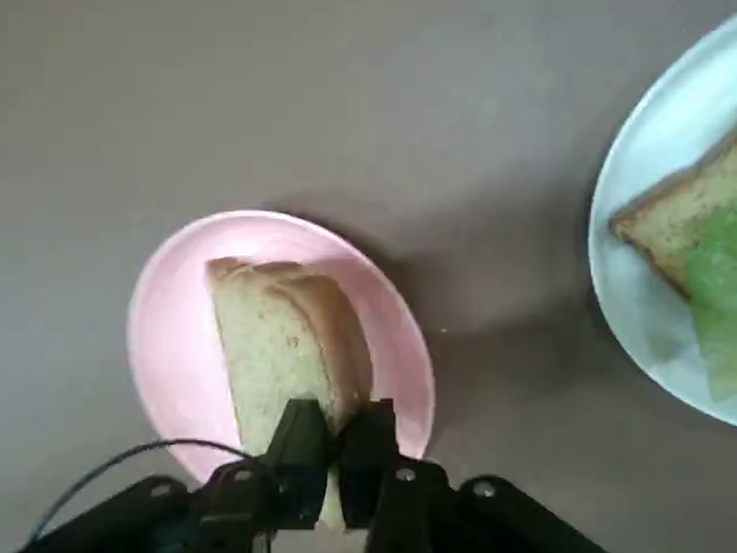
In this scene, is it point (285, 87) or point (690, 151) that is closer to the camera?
point (690, 151)

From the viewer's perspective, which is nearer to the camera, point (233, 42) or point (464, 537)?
point (464, 537)

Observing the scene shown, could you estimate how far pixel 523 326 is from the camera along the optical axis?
0.24 metres

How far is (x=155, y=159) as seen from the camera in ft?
0.95

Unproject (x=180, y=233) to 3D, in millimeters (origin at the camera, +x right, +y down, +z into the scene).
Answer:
(-108, -25, 262)

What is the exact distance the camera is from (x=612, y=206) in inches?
7.99

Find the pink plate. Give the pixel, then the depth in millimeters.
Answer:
(166, 333), 295 millimeters

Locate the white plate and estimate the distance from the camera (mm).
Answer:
[630, 258], 204 mm

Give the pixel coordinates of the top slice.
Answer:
(266, 346)

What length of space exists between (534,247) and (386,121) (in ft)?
0.33

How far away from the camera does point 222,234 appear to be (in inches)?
10.31

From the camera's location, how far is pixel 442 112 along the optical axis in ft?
0.76

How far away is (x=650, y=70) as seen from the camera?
200 millimetres

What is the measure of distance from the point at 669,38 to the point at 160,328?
313mm

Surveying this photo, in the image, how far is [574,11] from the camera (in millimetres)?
203

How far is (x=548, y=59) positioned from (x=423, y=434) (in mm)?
193

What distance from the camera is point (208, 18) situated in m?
0.26

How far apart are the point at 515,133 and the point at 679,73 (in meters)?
0.07

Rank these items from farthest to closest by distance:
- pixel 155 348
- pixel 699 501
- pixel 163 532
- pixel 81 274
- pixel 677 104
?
pixel 81 274 > pixel 155 348 > pixel 699 501 > pixel 677 104 > pixel 163 532

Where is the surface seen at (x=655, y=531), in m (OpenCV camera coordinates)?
(0.157, 0.140, 0.246)
